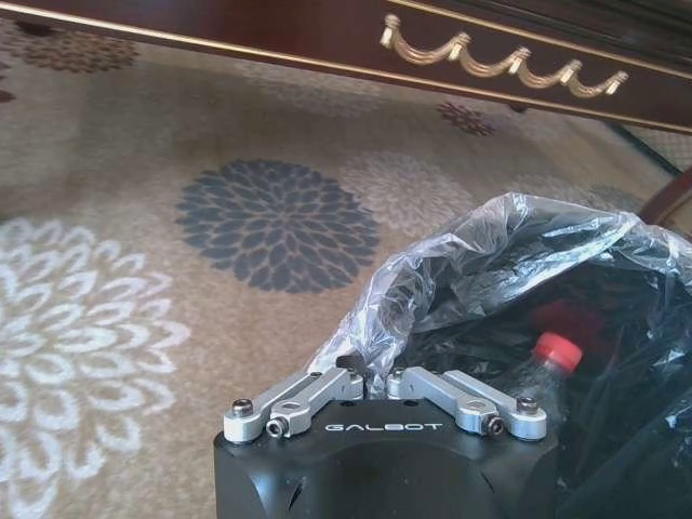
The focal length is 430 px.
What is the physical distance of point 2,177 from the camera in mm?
685

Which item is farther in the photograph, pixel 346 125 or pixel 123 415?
pixel 346 125

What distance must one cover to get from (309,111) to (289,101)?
0.222ft

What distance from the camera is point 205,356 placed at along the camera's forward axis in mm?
573

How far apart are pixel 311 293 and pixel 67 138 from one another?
555 mm

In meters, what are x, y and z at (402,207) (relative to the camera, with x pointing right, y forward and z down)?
(0.122, 0.951, -0.131)

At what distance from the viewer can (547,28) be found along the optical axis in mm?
610

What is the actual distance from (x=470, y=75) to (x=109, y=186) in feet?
2.056

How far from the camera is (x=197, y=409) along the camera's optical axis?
0.521 metres

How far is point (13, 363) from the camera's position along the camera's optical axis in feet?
1.630

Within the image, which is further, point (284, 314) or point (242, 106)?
point (242, 106)

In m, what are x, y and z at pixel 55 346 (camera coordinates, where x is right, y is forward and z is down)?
(-0.362, 0.523, 0.100)

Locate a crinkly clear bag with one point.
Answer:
(508, 253)

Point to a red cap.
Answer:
(556,351)

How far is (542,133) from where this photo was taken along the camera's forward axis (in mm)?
1537

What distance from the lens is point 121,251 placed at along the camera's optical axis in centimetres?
65.2

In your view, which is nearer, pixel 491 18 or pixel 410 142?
pixel 491 18

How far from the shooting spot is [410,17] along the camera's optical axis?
1.786 feet

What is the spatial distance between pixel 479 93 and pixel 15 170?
0.770 meters
